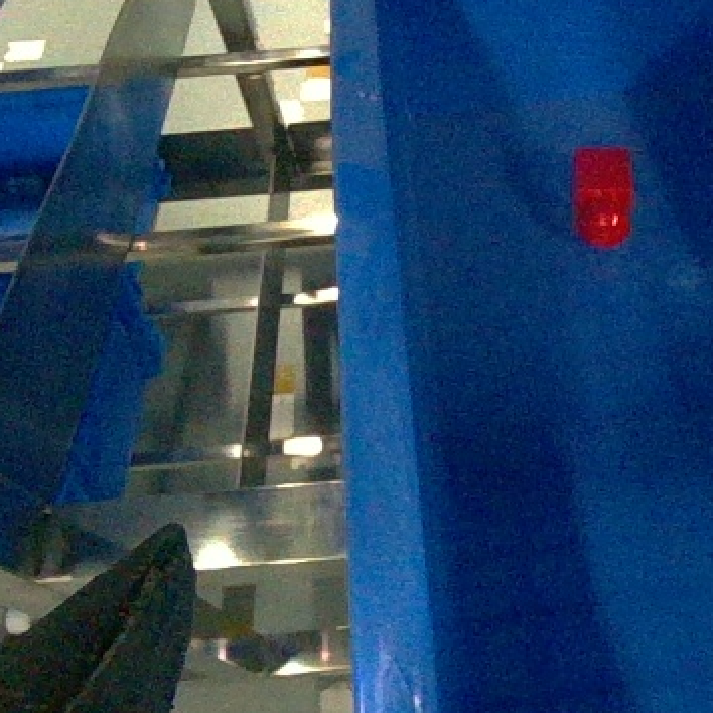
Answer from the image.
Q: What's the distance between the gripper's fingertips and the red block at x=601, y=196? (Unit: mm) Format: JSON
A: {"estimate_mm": 380}
